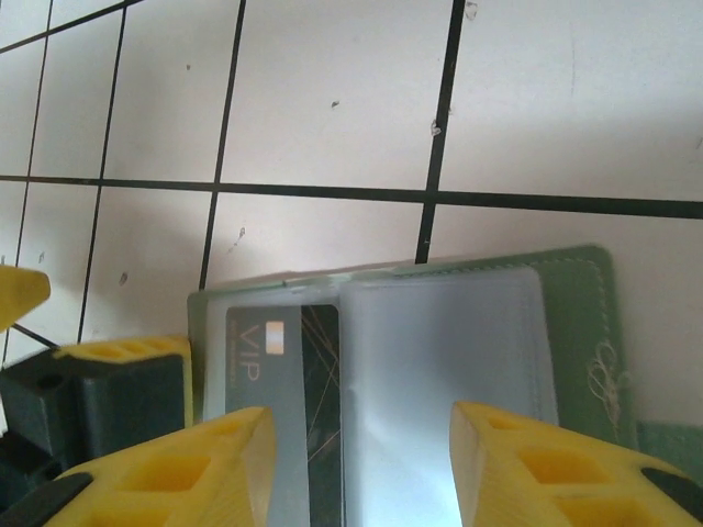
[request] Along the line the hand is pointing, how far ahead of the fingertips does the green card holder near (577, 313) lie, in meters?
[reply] 0.023
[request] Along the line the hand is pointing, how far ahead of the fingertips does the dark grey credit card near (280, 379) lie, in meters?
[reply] 0.053
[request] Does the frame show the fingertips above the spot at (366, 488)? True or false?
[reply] true
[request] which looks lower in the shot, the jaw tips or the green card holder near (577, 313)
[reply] the jaw tips
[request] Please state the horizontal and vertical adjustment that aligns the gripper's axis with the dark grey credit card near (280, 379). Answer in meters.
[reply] left 0.027, then down 0.032
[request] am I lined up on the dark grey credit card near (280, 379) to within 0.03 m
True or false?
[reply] false
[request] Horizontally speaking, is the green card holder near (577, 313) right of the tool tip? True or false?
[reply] true
